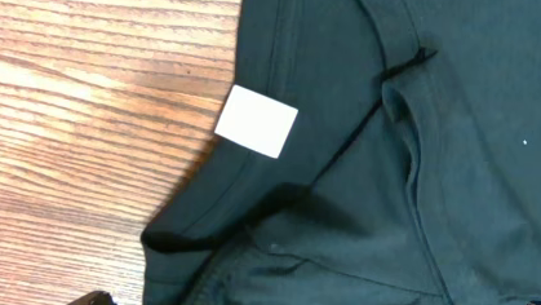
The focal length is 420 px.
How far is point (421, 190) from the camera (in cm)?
23.3
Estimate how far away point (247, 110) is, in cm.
21.5
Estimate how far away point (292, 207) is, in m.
0.232
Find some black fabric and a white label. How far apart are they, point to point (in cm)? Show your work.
Black fabric: pixel (496, 177), depth ≈ 23.8 cm
White label: pixel (256, 120), depth ≈ 21.7 cm
Gap across the image ≈ 13.7 cm
Depth gap = 23.8 - 21.7 = 2.1 cm
Straight-line distance = √(gap across the image² + depth gap²) = √(13.7² + 2.1²) = 13.9 cm
